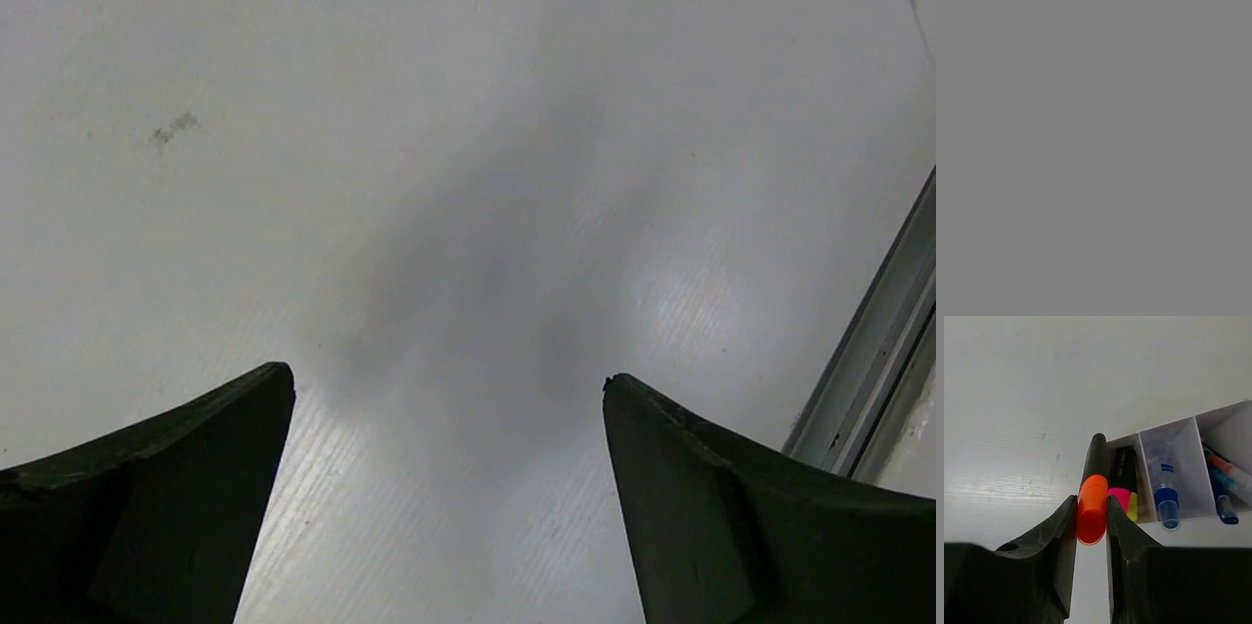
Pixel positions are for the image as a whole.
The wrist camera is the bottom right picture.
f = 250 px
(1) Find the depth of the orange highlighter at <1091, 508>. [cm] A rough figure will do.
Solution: 12 cm
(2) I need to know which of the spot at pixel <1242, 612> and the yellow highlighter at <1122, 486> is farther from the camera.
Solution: the yellow highlighter at <1122, 486>
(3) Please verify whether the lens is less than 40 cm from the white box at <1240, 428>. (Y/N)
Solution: Y
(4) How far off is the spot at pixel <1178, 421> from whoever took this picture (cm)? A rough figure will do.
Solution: 24 cm
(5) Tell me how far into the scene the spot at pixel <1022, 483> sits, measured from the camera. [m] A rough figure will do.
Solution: 0.35 m
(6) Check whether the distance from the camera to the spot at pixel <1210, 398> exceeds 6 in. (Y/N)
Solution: Y
